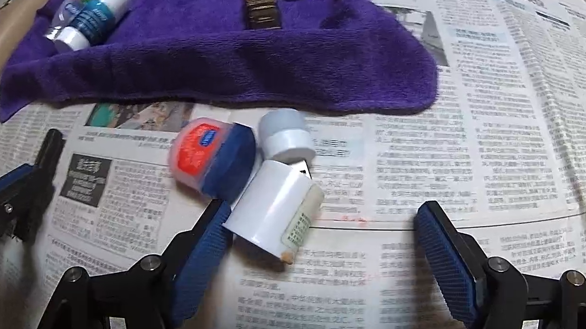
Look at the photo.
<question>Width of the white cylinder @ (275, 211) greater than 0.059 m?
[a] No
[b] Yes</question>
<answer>a</answer>
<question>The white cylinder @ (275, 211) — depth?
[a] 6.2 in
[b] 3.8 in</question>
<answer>b</answer>
